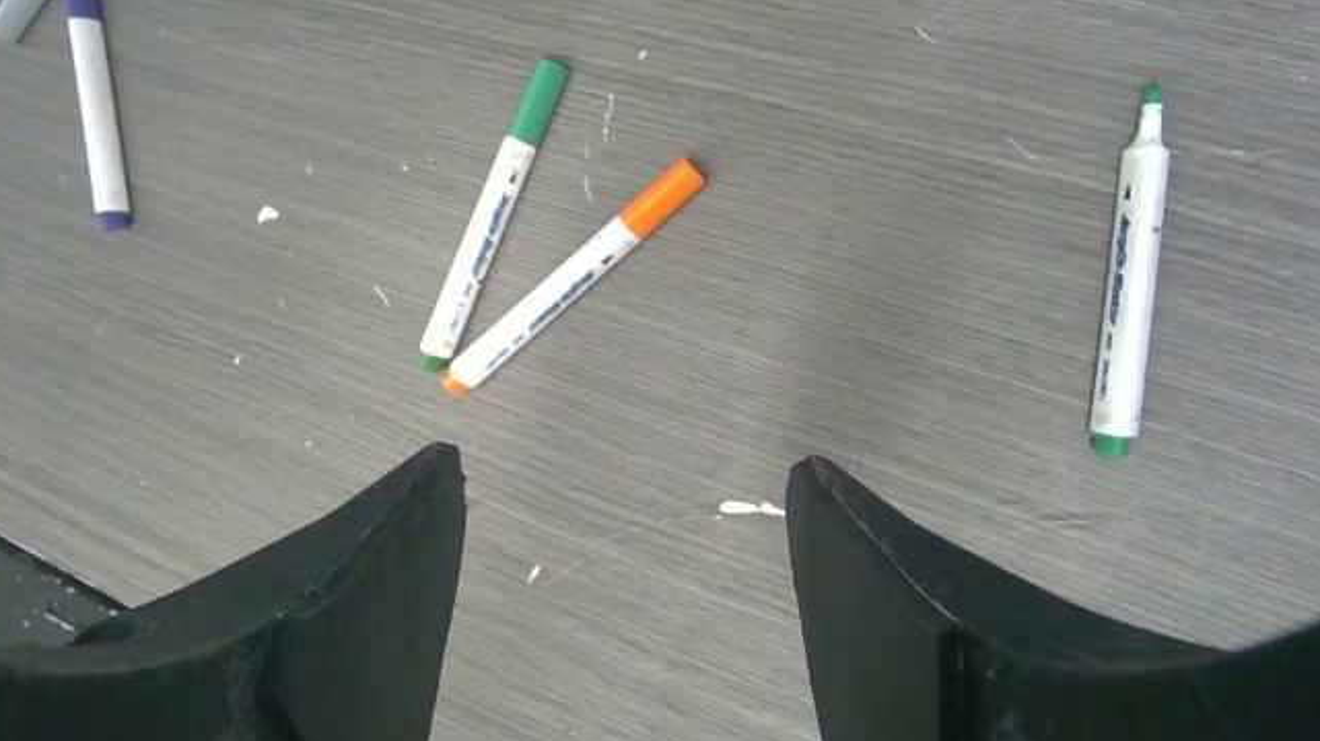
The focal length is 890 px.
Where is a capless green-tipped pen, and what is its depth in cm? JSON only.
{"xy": [1127, 274], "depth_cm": 26.2}
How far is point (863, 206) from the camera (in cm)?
29.4
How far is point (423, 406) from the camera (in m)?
0.350
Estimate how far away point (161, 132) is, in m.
0.384
